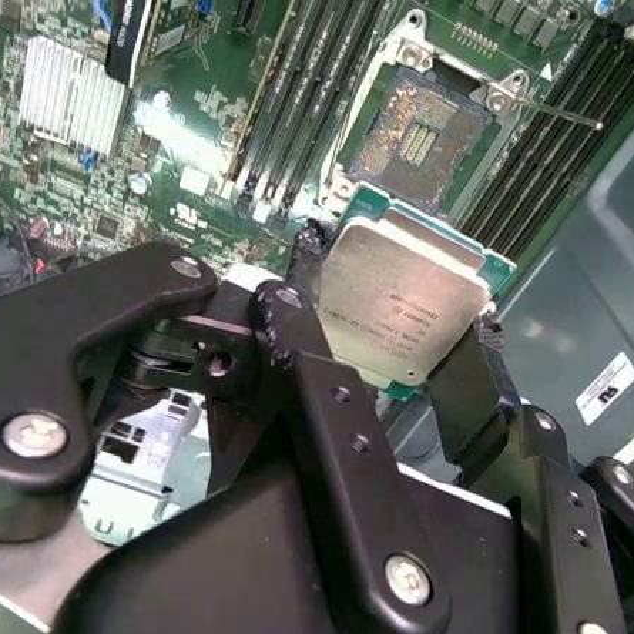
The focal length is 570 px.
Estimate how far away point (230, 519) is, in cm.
6.7
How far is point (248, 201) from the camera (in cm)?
28.6
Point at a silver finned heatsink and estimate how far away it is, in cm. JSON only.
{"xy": [73, 103], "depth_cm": 26.3}
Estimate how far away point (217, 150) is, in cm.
28.4
